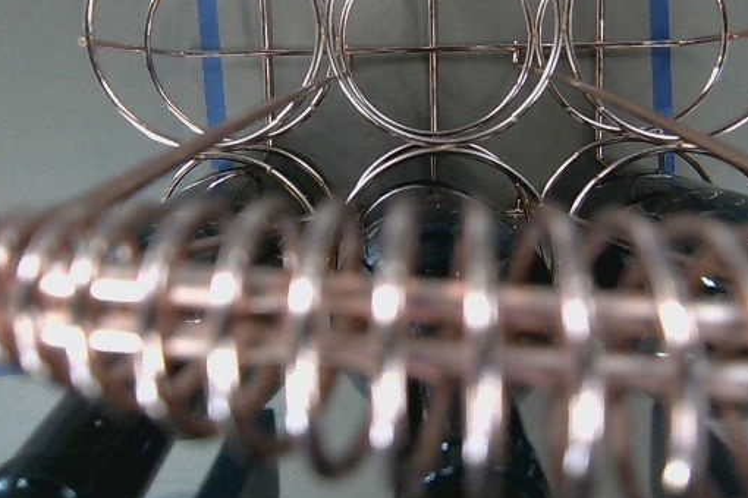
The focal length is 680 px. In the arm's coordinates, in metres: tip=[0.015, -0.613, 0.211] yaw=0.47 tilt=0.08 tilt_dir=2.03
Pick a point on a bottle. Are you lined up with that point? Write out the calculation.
Bottle: at (88, 462)
Where the gripper would land: (432, 268)
Error right in the image ≈ -0.072 m
Error up in the image ≈ 0.006 m (as if seen from straight overhead; perspective puts the point's pixel below the landing spot)
Image right, in the arm's axes = (cos(yaw), sin(yaw)) = (cos(0.47), sin(0.47)) = (0.892, 0.453)
Image up, in the arm's axes = (-sin(yaw), cos(yaw)) = (-0.453, 0.892)
Move = error right × image right + error up × image up = -0.072 × (0.892, 0.453) + 0.006 × (-0.453, 0.892) = (-0.067, -0.027) m
Target = tip + move = (0.015, -0.613) + (-0.067, -0.027) = (-0.052, -0.640) m
Length of the move = √((-0.067)² + (-0.027)²) = 0.072 m
Lined up (within 0.02 m)? 0.072 ≥ 0.02, so no
